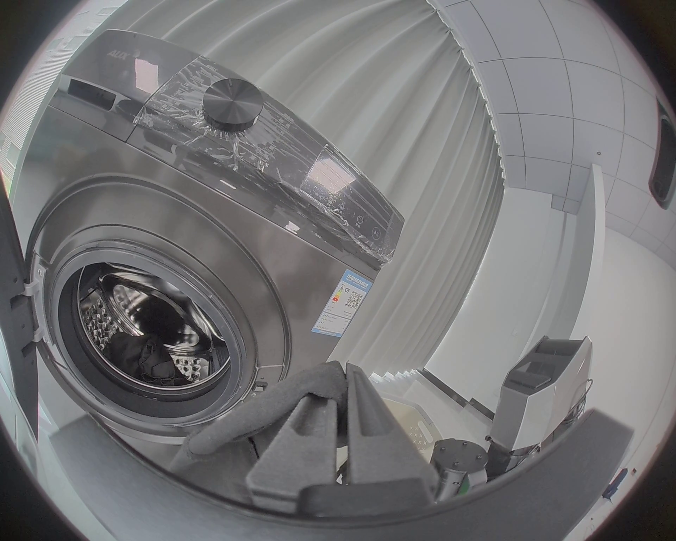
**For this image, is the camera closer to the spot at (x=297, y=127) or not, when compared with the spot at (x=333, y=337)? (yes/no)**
Yes.

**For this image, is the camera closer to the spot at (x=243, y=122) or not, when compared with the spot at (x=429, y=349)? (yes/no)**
Yes.

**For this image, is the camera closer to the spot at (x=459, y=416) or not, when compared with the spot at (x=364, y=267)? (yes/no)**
No.

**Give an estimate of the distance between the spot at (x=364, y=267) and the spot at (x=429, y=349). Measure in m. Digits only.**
2.119

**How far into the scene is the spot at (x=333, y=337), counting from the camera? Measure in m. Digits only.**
0.298

